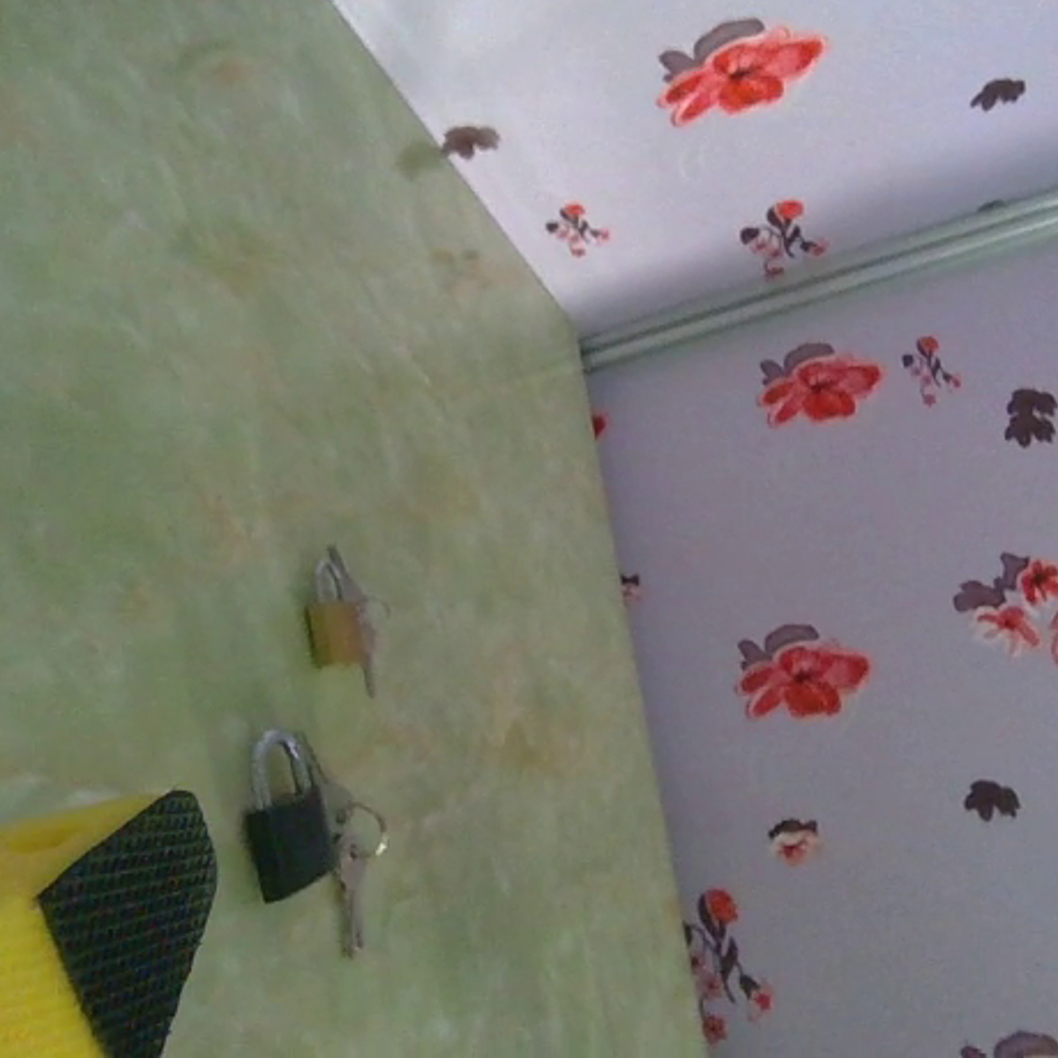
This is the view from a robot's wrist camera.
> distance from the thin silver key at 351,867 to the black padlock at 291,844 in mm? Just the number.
51
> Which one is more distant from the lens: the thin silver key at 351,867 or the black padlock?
thin silver key
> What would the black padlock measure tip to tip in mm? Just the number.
51
